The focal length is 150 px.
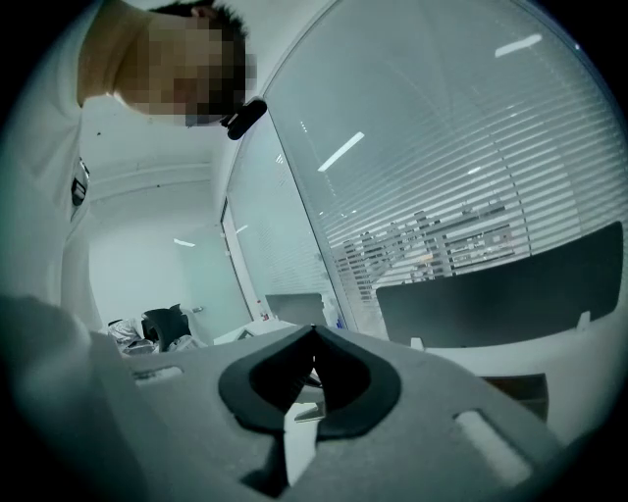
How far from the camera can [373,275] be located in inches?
19.44

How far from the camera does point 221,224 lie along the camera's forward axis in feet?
7.43

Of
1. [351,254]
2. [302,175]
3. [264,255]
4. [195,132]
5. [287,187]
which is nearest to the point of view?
[351,254]

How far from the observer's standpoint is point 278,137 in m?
0.69

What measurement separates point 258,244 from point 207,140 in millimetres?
2198

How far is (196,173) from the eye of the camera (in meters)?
2.10

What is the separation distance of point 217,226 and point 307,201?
2.26 metres

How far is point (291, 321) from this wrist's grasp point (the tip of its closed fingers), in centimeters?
100.1

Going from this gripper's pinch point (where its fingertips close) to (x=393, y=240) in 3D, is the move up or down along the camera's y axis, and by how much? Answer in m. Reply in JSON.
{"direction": "up", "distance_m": 0.084}

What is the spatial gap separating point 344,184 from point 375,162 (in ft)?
0.44

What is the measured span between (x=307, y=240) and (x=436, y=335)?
630mm

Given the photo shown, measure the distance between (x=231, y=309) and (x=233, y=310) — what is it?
0.03m

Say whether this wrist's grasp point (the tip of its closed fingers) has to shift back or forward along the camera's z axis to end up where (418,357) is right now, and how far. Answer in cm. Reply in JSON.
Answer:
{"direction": "back", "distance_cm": 5.5}

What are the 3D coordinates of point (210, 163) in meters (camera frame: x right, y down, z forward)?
(-1.881, -1.573, 2.113)

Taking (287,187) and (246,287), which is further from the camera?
(246,287)

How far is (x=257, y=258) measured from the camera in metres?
1.22

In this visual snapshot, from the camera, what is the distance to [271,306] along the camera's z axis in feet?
3.94

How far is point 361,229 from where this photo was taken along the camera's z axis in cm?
50.1

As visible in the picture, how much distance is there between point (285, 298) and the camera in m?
0.98

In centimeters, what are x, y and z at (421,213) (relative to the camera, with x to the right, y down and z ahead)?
(29.4, -10.4, 35.5)

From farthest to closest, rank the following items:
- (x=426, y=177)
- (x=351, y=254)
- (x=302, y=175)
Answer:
(x=302, y=175) > (x=351, y=254) > (x=426, y=177)

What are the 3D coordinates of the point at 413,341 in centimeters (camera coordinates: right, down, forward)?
(33.1, 30.8, 40.1)

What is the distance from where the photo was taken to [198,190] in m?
2.17

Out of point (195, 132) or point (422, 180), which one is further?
point (195, 132)

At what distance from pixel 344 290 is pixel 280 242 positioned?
497mm

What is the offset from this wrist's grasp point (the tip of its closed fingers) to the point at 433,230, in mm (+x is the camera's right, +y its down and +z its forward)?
(328, -107, 234)

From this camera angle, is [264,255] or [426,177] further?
[264,255]
